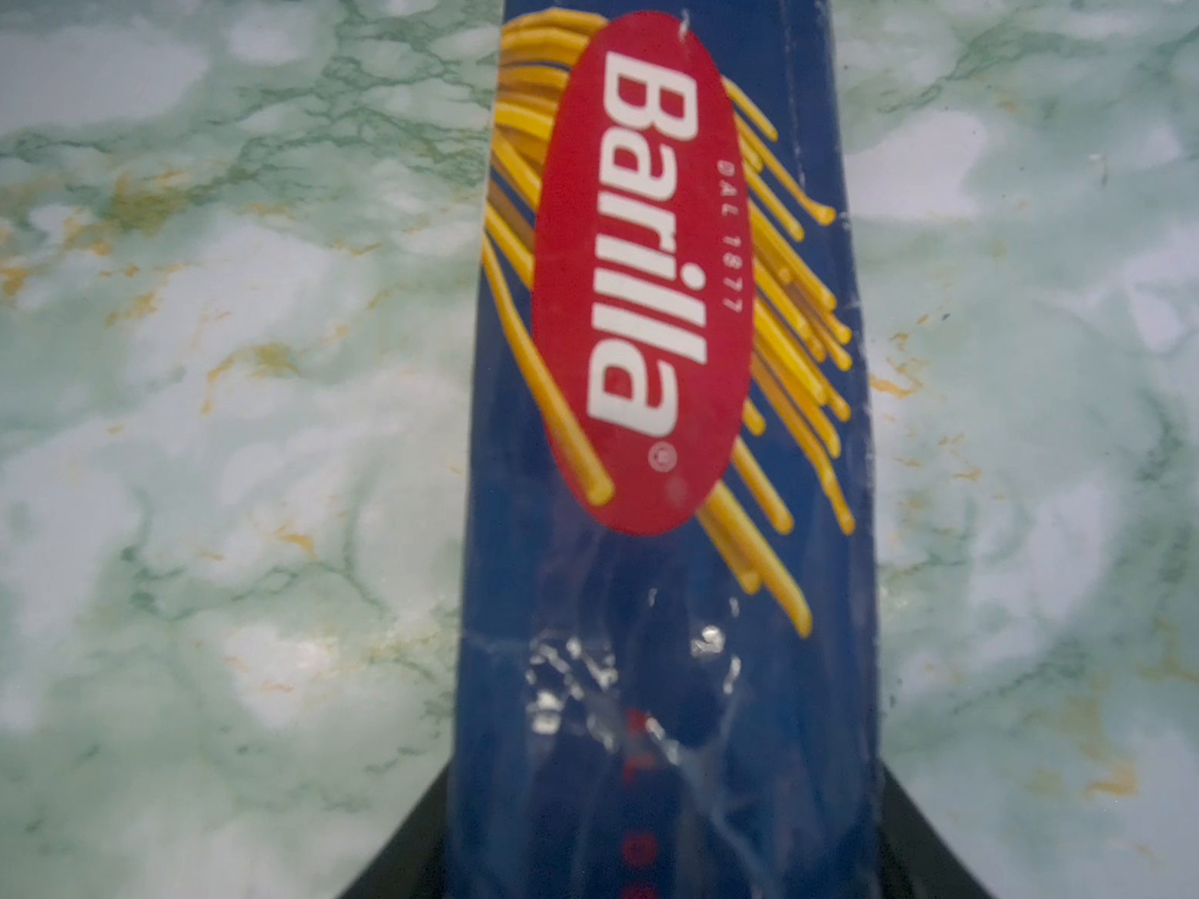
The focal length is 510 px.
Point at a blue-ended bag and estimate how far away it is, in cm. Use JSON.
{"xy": [668, 475], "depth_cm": 6.8}
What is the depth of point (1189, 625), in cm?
10.0
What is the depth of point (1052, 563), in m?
0.104
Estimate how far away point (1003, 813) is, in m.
0.093
